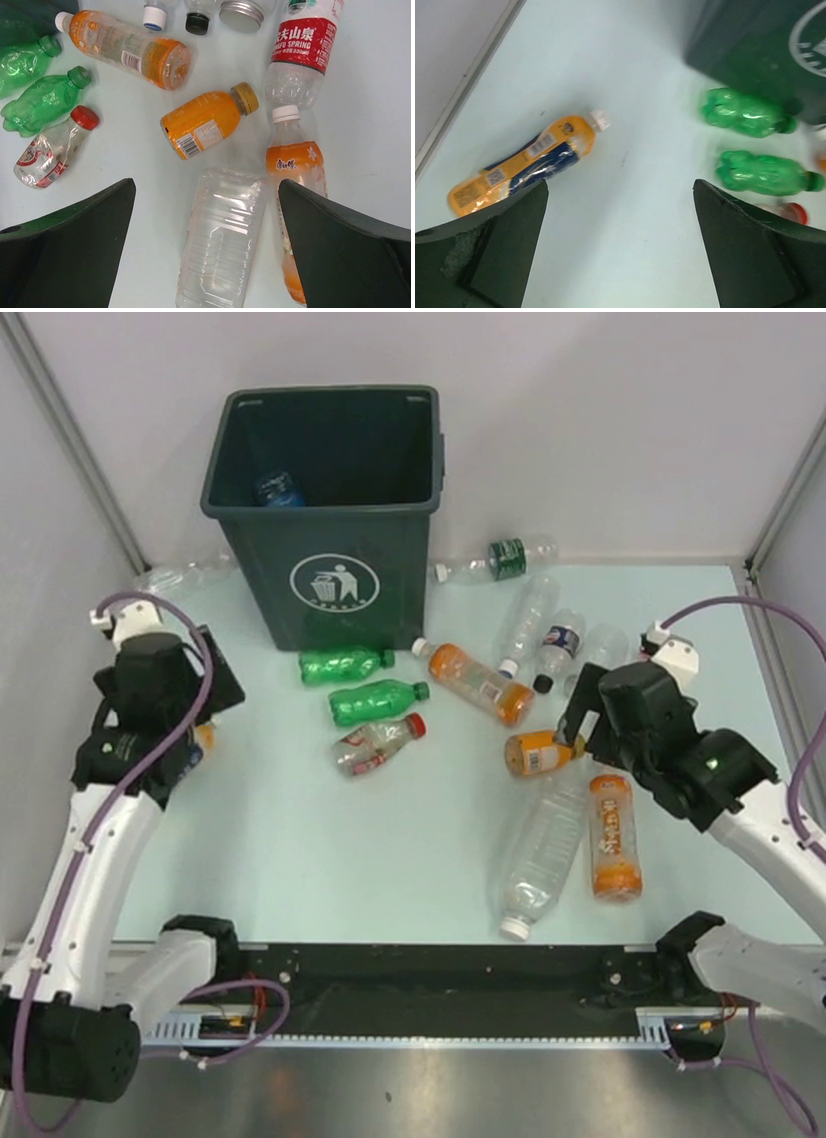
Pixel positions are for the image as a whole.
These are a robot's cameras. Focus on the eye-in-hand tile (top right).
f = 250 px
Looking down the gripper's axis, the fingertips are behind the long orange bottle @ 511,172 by 3.7 in.
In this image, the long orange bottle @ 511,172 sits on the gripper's left.
